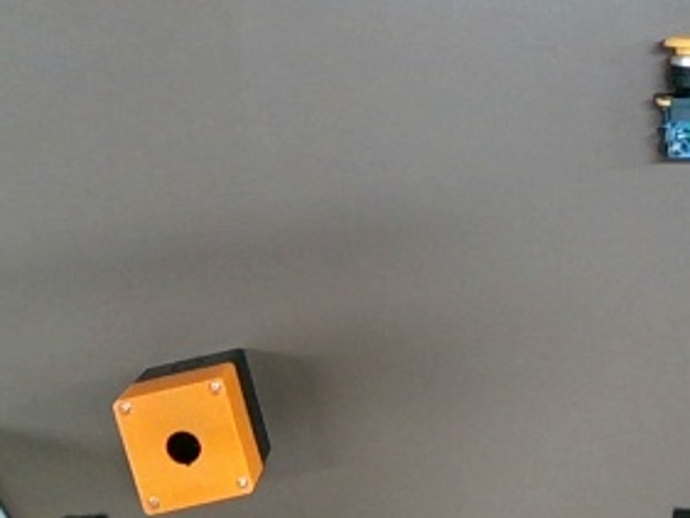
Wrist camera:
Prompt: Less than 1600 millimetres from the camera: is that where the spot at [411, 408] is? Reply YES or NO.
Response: YES.

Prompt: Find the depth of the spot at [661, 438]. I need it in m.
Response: 0.648

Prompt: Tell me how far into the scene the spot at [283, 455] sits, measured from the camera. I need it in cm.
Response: 67.9

